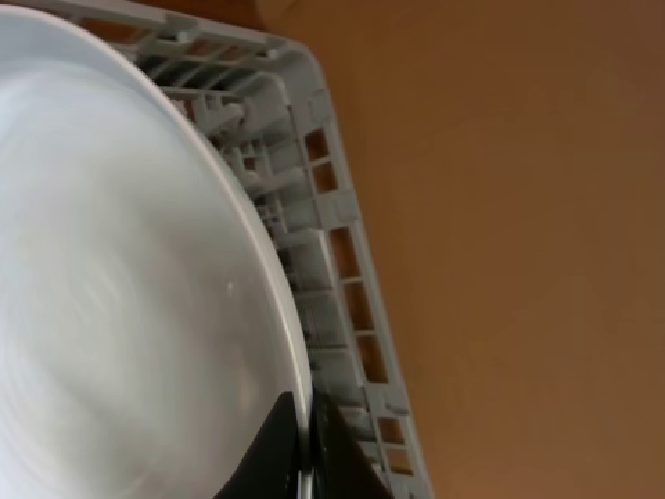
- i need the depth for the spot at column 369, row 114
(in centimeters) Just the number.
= 42.8
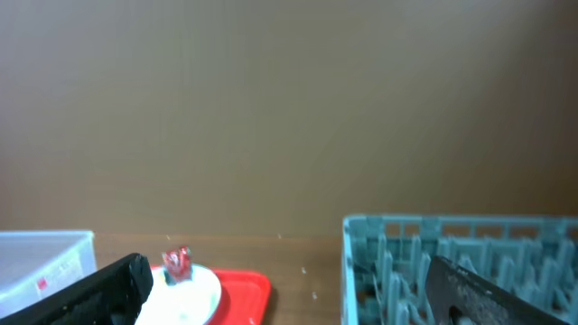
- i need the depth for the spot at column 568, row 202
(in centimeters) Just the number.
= 57.4
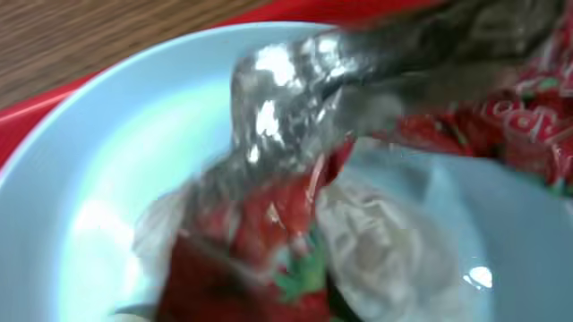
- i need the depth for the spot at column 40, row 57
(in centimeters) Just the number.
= 10.4
